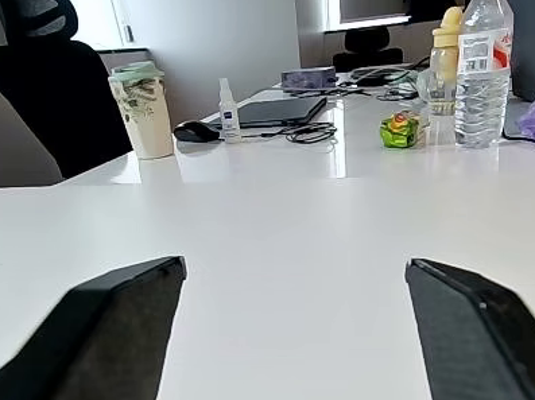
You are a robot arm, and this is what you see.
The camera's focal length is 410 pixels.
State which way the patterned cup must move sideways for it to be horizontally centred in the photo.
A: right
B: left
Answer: A
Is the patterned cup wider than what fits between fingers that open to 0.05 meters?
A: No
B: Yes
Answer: B
